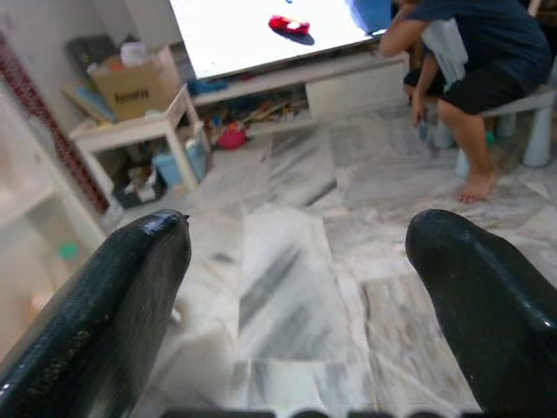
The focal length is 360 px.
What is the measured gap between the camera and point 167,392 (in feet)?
3.01

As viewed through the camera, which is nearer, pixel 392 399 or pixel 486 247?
pixel 486 247

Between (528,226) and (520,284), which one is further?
(528,226)

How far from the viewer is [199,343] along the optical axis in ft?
3.34

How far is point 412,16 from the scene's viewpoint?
3.578 feet

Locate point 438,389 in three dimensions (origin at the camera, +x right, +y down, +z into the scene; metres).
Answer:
(0.355, 0.410, 0.801)

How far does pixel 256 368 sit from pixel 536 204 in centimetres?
104.7

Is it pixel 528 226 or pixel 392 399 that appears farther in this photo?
pixel 528 226

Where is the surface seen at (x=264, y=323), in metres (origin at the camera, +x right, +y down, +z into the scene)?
(-0.049, 0.332, 1.028)

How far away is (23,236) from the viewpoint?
0.60m

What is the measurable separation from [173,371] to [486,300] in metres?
1.04

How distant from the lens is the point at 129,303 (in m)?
0.06

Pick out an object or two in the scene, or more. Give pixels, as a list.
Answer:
- large bright screen [262, 30]
- low white side table [140, 134]
- cardboard box [140, 83]

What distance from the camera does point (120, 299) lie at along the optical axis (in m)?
0.06

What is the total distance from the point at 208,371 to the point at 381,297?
0.52 meters

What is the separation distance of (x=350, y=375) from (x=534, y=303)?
90.0 cm

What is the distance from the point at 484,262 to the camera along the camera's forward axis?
2.81 inches

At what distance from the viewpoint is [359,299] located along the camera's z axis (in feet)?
3.37
